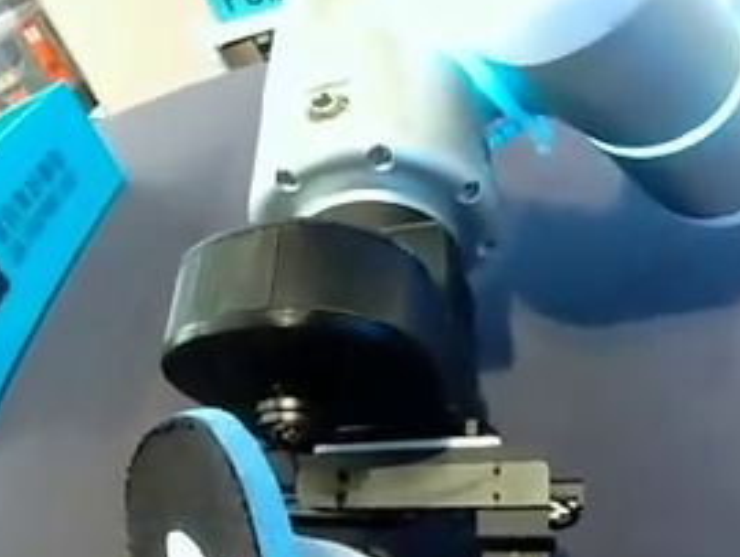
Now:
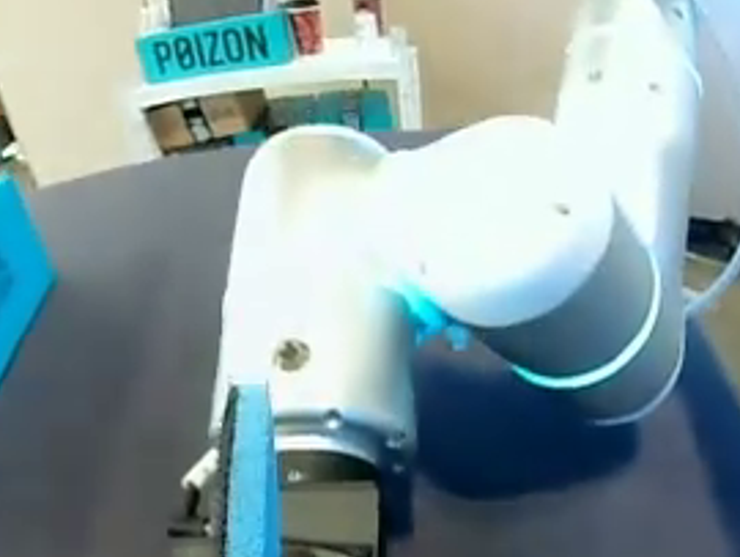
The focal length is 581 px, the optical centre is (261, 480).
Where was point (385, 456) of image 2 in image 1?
[458, 219]
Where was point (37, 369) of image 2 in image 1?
[103, 258]
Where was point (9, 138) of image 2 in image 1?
[92, 103]
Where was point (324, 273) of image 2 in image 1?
[362, 43]
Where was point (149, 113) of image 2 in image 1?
[223, 51]
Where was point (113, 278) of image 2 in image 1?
[183, 171]
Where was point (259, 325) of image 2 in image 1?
[292, 95]
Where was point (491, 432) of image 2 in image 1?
[594, 261]
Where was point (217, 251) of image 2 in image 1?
hidden
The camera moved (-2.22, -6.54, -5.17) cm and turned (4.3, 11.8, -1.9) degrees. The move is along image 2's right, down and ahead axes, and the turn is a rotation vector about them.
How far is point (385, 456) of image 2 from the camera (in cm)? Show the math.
Match in image 1: (458, 219)
Lens distortion: too large to triangulate
Depth ~ 24.8 cm
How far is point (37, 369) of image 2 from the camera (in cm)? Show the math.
Match in image 1: (103, 258)
Lens distortion: too large to triangulate
Depth ~ 50.4 cm
